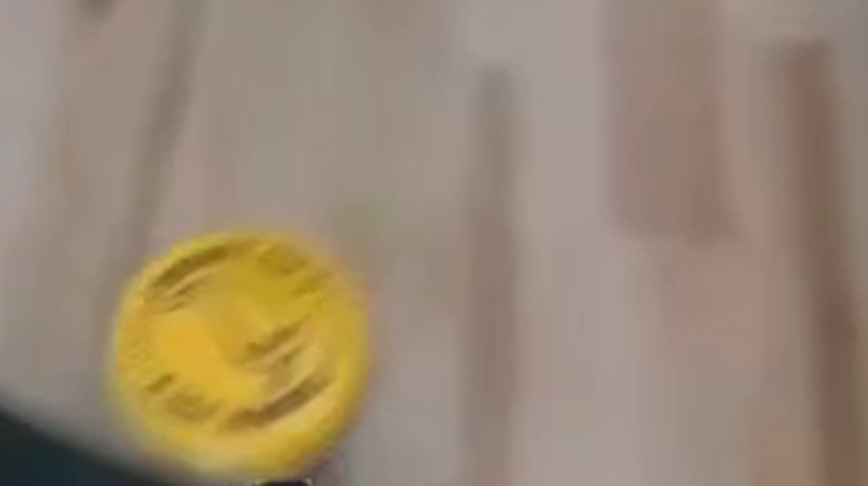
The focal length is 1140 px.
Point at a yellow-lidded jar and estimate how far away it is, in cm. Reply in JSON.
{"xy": [243, 330], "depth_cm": 21.1}
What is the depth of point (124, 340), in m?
0.208
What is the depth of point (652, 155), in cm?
37.0
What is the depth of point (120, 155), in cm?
33.1
